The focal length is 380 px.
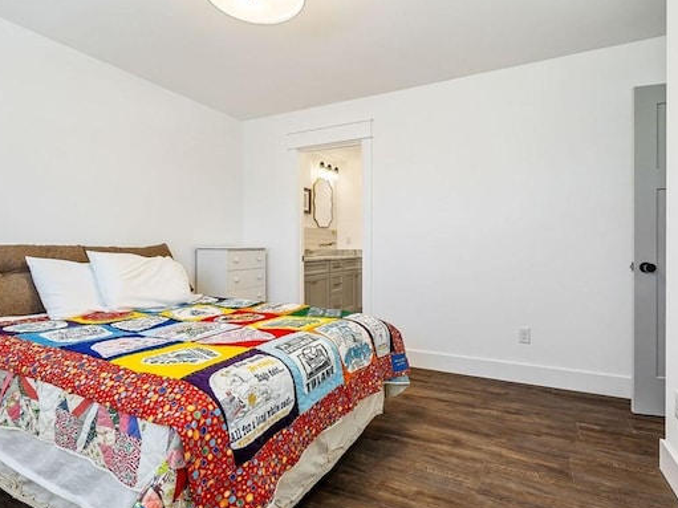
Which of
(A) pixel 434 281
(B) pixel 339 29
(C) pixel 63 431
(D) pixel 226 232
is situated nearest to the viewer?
(C) pixel 63 431

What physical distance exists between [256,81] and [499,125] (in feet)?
6.59

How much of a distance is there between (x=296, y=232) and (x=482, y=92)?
2.11 meters

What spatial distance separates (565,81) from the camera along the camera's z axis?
2.75m

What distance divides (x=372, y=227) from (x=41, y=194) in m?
2.49

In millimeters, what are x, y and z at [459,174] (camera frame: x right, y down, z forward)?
(1001, -664, 3127)

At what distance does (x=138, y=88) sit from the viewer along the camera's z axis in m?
2.99

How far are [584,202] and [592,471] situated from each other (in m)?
1.78

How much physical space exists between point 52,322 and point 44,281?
345 millimetres

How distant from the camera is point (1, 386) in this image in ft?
4.58

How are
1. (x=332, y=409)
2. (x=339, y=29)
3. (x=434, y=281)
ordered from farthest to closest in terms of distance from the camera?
1. (x=434, y=281)
2. (x=339, y=29)
3. (x=332, y=409)

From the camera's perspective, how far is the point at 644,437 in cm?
211

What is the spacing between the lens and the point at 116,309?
7.29 ft

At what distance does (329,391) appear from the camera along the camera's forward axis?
1535 millimetres

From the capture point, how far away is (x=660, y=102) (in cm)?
228

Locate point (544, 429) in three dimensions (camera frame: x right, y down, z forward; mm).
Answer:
(1179, 1002, 2205)

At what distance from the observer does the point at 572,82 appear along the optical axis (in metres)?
2.74

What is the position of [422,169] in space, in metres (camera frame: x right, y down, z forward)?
(0.73, -0.74, 3.27)

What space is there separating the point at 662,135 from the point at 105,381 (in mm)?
3104

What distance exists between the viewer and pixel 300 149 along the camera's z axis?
12.6 feet

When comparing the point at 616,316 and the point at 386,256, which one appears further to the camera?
the point at 386,256

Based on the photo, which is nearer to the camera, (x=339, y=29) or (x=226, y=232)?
(x=339, y=29)

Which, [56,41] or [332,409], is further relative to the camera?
[56,41]
